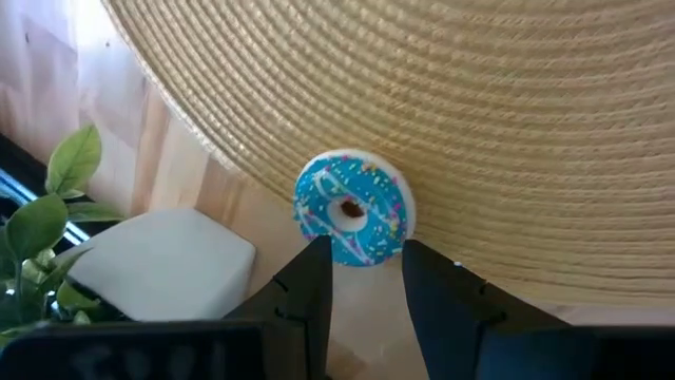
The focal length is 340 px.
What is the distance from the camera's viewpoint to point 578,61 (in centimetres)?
9.8

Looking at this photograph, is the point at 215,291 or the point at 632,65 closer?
the point at 632,65

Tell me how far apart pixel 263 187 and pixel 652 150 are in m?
0.145

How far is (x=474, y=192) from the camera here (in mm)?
127

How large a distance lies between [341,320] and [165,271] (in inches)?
3.62

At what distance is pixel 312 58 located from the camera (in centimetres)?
12.7

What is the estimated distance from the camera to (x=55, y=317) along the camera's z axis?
0.119 metres

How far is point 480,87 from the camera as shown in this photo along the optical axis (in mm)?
111

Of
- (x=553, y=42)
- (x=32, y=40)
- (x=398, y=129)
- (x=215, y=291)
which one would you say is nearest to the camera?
(x=553, y=42)

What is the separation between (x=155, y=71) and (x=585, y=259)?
196mm

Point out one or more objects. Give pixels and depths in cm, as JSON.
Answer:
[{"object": "green plant", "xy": [40, 226], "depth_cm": 12.3}, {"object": "blue-frosted donut", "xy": [350, 207], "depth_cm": 13.0}]

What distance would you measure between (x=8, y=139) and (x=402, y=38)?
27.8 cm

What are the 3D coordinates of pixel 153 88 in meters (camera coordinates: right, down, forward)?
(-0.090, -0.052, 0.164)

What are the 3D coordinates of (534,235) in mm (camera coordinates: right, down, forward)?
(72, 15, 125)

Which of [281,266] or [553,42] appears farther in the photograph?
[281,266]

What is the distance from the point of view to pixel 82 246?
0.463ft

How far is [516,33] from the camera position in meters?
0.101

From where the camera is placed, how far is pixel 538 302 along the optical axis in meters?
0.137
